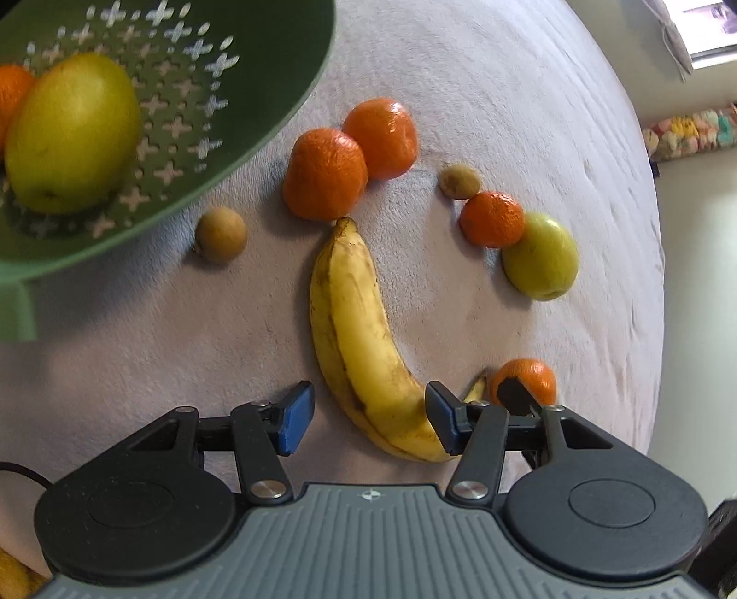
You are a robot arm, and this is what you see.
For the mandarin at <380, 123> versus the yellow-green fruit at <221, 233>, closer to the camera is the yellow-green fruit.
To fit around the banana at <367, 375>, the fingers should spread 3.6 centimetres.
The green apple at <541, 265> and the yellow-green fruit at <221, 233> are 20.9 centimetres apart.
